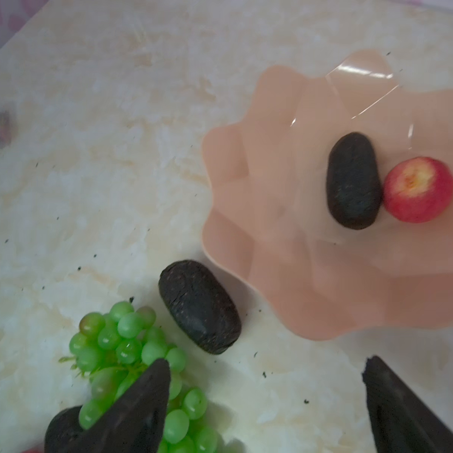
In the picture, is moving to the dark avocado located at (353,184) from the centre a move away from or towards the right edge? Towards
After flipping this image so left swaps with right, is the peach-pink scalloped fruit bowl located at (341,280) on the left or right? Left
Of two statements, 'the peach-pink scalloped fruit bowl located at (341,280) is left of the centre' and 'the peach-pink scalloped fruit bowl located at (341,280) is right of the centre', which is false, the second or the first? The first
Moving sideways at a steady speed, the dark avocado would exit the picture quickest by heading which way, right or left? Right
